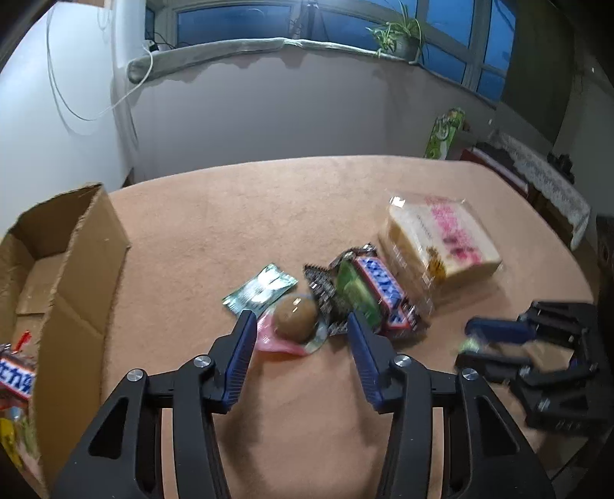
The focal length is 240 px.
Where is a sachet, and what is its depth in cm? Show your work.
Position in the image: (261, 290)
Edge pixels: (249, 279), (271, 306)
Size in the image = sqrt((271 - 249)^2 + (306 - 279)^2) = 35 px
Real size ≈ 2.3 cm
Distance = focal length * real size / size in the image = 240 * 2.3 / 35 = 15.8 cm
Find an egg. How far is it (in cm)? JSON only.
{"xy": [297, 317], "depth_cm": 12.8}
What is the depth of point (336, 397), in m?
0.109
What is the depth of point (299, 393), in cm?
11.0
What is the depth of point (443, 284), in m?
0.131
